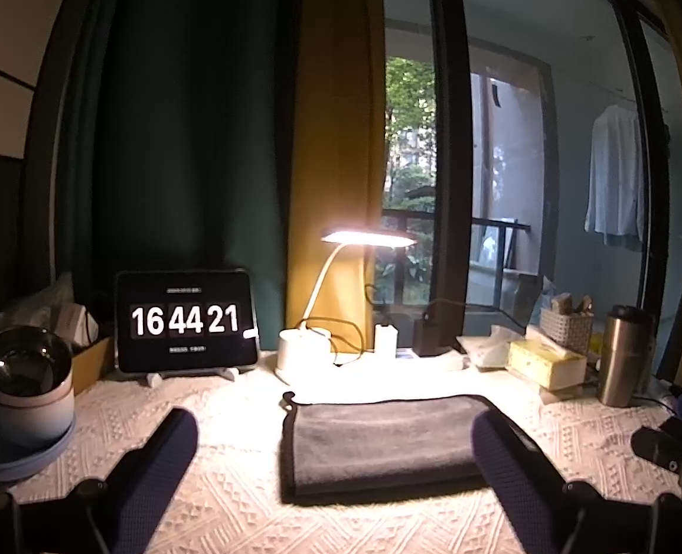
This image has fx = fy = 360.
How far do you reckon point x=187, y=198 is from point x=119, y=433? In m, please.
0.421 meters
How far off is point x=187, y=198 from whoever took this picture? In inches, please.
24.0 inches
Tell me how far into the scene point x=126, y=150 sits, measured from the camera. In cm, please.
56.6 centimeters
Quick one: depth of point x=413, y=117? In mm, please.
1065 millimeters
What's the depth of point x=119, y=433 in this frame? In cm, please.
35.6 centimeters
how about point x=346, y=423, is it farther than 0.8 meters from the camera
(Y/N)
N
